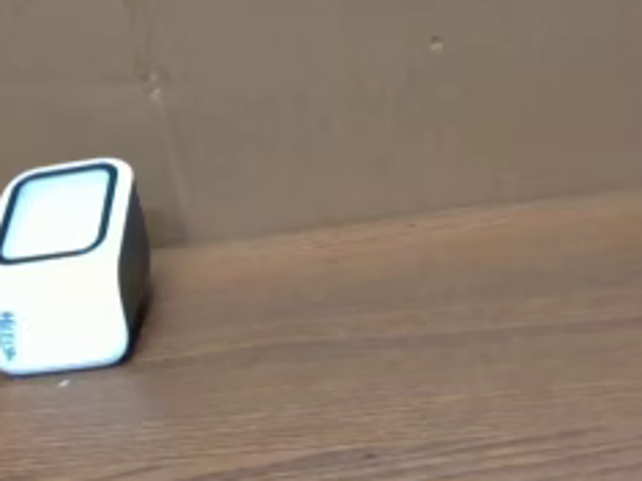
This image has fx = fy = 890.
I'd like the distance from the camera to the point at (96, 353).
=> 51.0 centimetres
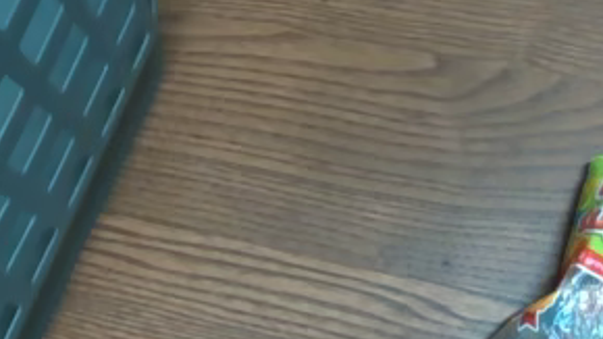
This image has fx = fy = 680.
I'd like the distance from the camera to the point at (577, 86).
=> 33.9 centimetres
